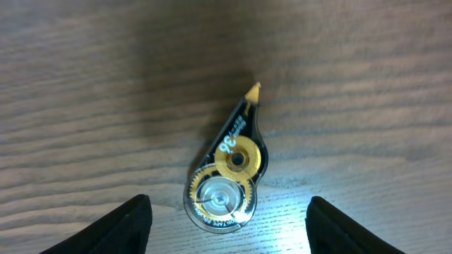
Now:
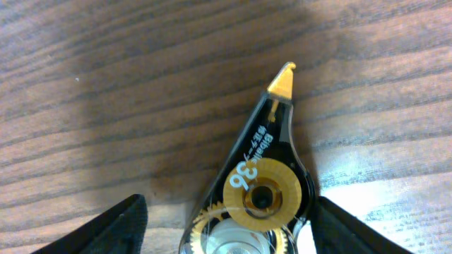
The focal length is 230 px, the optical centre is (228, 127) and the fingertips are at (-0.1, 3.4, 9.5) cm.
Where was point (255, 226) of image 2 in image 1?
[232, 176]
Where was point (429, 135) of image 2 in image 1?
[336, 132]
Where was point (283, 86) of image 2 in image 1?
[253, 96]
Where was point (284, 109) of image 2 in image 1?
[253, 108]
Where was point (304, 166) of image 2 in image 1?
[262, 142]
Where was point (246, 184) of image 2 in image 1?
[228, 149]
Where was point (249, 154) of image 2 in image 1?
[232, 131]
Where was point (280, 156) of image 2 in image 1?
[249, 135]
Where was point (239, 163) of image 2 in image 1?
[225, 136]
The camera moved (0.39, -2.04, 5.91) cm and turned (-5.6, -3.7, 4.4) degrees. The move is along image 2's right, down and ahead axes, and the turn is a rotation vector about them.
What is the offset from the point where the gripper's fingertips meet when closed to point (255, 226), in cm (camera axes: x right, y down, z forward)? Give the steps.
Same point in image 1: (232, 176)
Lens distortion: small
Without the rotation = (232, 176) rotated by (5.6, 3.7, -4.4) degrees = (250, 152)
Parallax in y = 152 - 226 = -74 px
Pixels from centre = 152 - 127 = 25 px
Depth = (focal length * move down - pixels from centre * move ahead) / parallax = (230 * (-2.04) - 25 * 5.91) / (-74) = (-469.2 - 147.75) / (-74) = -616.95 / (-74) = 8.3 cm
Right of the camera = (x - centre x) * depth / focal length = (255 - 228) * 8.3 / 230 = 1.0 cm
Down from the camera = (y - centre y) * depth / focal length = (226 - 127) * 8.3 / 230 = 3.6 cm
Offset = (right, down, depth) - fingertips = (1.0, 3.6, 8.3) - (-0.1, 3.4, 9.5) = (1.1, 0.2, -1.2) cm
Would closing now pinch that exact spot? yes
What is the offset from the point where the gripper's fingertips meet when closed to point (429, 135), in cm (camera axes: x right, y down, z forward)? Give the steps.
Same point in image 1: (336, 132)
Lens distortion: small
Without the rotation = (336, 132) rotated by (5.6, 3.7, -4.4) degrees = (354, 100)
Parallax in x = 354 - 429 = -75 px
Pixels from centre = 354 - 228 = 126 px
Depth = (focal length * move right - pixels from centre * move ahead) / parallax = (230 * 0.39 - 126 * 5.91) / (-75) = (89.7 - 744.66) / (-75) = -654.96 / (-75) = 8.7 cm
Right of the camera = (x - centre x) * depth / focal length = (429 - 228) * 8.7 / 230 = 7.6 cm
Down from the camera = (y - centre y) * depth / focal length = (135 - 127) * 8.7 / 230 = 0.3 cm
Offset = (right, down, depth) - fingertips = (7.6, 0.3, 8.7) - (-0.1, 3.4, 9.5) = (7.7, -3.1, -0.8) cm
Would closing now pinch that exact spot? no
